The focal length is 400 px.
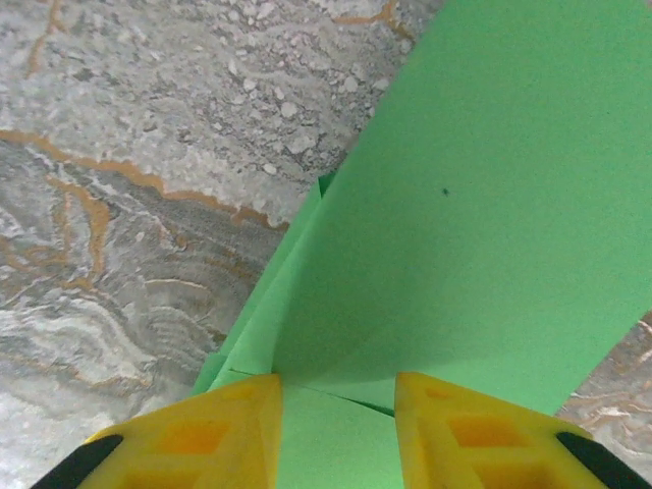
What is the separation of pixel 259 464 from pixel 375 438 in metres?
0.04

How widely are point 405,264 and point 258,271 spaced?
0.115 feet

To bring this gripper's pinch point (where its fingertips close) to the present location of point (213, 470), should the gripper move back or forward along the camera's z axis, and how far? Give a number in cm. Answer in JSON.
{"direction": "back", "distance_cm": 3.8}

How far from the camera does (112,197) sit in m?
0.09

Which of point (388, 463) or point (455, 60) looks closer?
point (455, 60)

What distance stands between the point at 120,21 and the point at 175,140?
2.4 cm

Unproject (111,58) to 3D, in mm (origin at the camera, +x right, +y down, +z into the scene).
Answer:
(-44, -38, 80)

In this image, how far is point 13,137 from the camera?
3.21 inches

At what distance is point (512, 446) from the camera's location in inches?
2.41

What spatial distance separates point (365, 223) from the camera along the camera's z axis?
0.09 metres

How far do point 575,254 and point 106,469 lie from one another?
0.10 metres

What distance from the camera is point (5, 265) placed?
3.49 inches

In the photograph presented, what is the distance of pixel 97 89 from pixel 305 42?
44 millimetres

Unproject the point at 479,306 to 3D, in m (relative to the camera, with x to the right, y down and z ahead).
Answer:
(0.036, 0.015, 0.096)

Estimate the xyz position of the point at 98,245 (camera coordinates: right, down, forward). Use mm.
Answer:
(-53, 0, 90)

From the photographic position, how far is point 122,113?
83 millimetres

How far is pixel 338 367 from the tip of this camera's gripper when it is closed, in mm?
6

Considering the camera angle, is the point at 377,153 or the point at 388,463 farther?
the point at 388,463

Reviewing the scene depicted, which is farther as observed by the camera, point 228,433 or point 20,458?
point 20,458

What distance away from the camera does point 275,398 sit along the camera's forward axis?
8.5 cm

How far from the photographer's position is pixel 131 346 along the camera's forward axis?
0.322ft

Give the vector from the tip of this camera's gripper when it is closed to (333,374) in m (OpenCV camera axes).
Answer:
(-0.001, -0.004, 0.003)

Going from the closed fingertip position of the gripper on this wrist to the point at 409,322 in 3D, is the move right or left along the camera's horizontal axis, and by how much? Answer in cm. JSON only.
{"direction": "right", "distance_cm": 1.7}

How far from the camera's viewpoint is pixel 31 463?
4.09 inches

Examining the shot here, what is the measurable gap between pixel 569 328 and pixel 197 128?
0.10 meters
